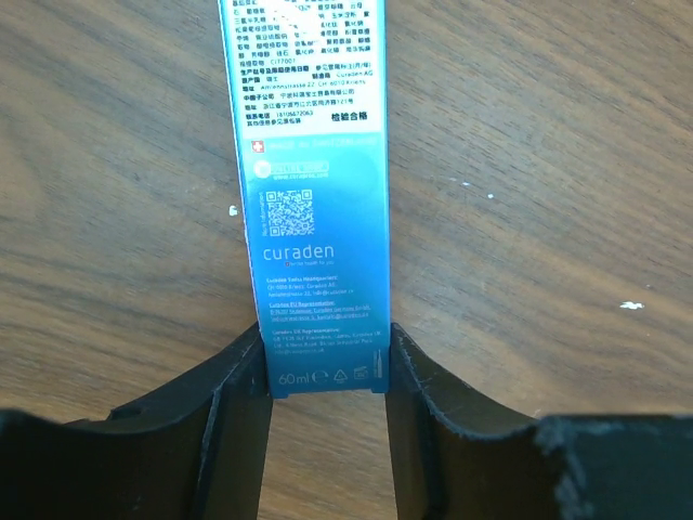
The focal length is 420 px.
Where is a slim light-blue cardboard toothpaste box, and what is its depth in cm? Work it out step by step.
Pixel: (304, 59)
Edge pixels: (243, 198), (387, 196)
Size in pixels = √((387 − 243)² + (198 − 196)²) = 144 px
Physical size ≈ 3.6 cm
Distance from the camera = focal length × physical size / size in pixels = 420 × 3.6 / 144 = 10.5 cm
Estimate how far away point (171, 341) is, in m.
0.15
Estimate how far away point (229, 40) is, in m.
0.10
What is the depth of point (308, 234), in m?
0.11
